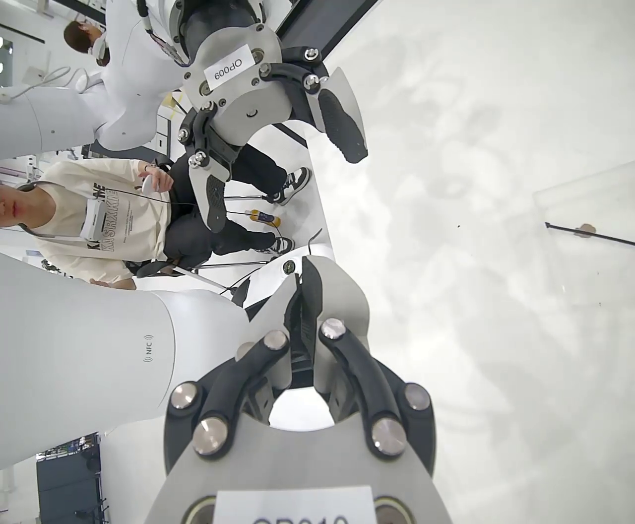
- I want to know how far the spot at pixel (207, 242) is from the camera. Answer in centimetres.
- Approx. 93 cm
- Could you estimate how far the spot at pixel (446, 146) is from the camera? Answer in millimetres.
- Approx. 255 mm
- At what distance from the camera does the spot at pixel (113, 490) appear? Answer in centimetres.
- Approx. 273 cm
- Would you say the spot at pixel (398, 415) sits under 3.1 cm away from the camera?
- No
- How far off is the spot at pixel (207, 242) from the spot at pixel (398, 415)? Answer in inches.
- Approx. 38 in
